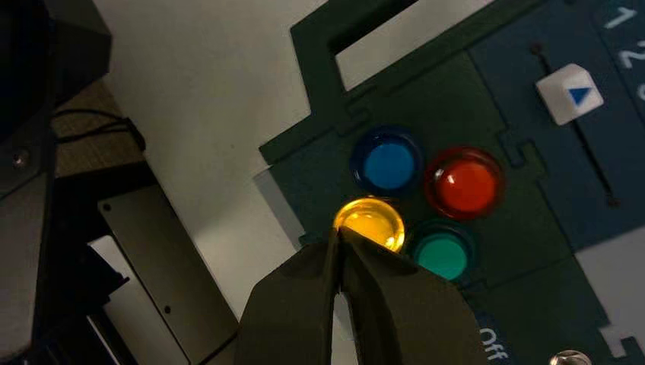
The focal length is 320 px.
**Question:** I want to know how far the spot at 389,192 is from the camera. Use a full sentence.
**Answer:** In this image, the depth of the spot at 389,192 is roughly 13.9 centimeters.

**Question:** How far away does the spot at 594,250 sit from the point where this was shot? Use a full sentence.
**Answer:** The distance between the camera and the spot at 594,250 comes out to 13.5 centimeters.

**Question:** Can you tell how far the yellow button seen at 370,223 is from the camera? Use a full sentence.
**Answer:** The distance from the camera to the yellow button seen at 370,223 is 14.4 centimeters.

**Question:** How far off is the spot at 637,218 from whoever took this picture? Use a full sentence.
**Answer:** In camera coordinates, the spot at 637,218 has a depth of 13.0 centimeters.

**Question:** Say the depth of the spot at 416,69. Use a full sentence.
**Answer:** The estimated depth of the spot at 416,69 from the camera is 13.4 centimeters.

**Question:** Depth estimate for the spot at 615,68, please. Use a full sentence.
**Answer:** The spot at 615,68 appears at a camera distance of 12.1 centimeters.

**Question:** What is the distance between the camera and the spot at 639,147? Use a full sentence.
**Answer:** From the lens, the spot at 639,147 is about 12.5 centimeters away.

